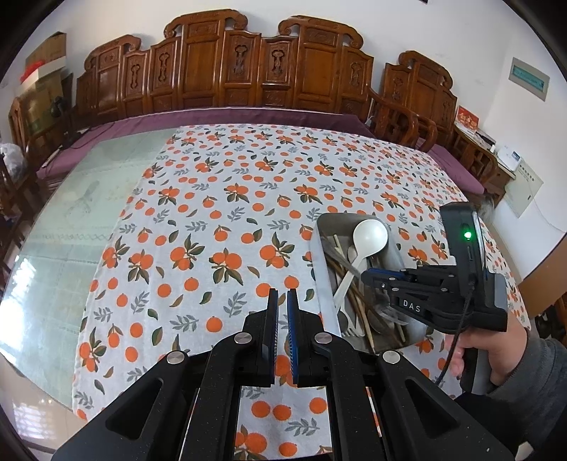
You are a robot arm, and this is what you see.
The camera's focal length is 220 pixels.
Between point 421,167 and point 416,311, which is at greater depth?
Point 421,167
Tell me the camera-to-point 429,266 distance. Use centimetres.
22.9 centimetres
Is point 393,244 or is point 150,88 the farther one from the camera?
Point 150,88
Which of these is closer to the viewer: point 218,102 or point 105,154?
Point 105,154
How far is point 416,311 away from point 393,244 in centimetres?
15.6 centimetres
